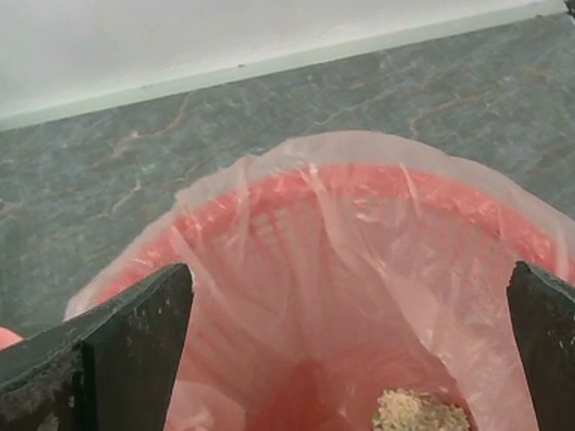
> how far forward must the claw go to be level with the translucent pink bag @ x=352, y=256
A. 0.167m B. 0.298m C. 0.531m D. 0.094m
D. 0.094m
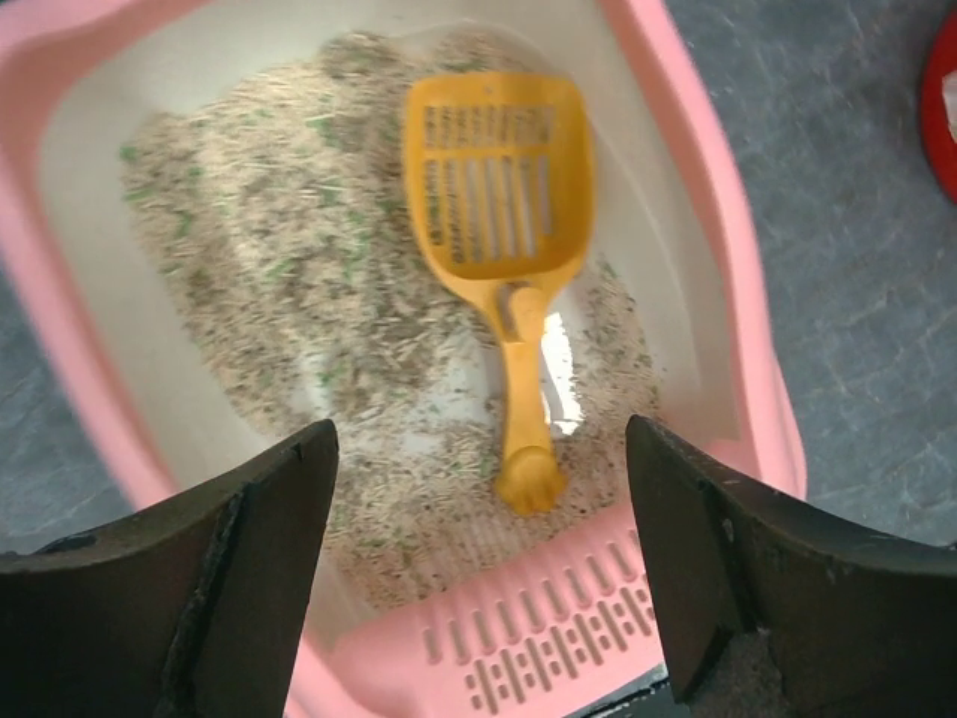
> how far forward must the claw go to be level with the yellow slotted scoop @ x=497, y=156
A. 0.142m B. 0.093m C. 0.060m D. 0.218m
D. 0.218m
